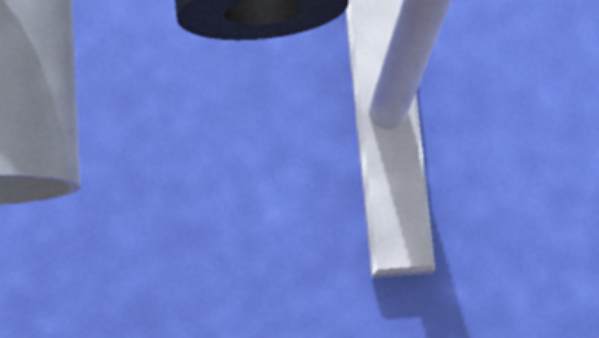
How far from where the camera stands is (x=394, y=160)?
37.31 inches

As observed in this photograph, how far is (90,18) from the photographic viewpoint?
3.184ft

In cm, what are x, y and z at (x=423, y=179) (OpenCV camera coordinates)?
(6.0, 0.5, 94.7)

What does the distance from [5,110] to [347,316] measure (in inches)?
10.95

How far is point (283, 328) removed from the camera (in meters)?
0.94

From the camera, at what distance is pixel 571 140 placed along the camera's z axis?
969 millimetres

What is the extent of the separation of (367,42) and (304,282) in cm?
12.2

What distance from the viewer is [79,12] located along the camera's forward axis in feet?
3.19

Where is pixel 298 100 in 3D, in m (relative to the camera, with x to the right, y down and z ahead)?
(0.000, -0.034, 0.966)

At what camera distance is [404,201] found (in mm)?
942

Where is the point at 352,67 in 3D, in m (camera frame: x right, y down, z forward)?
(0.026, -0.050, 0.961)

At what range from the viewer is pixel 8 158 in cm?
70.7

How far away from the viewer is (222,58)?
38.15 inches

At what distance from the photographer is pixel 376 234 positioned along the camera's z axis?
0.94m
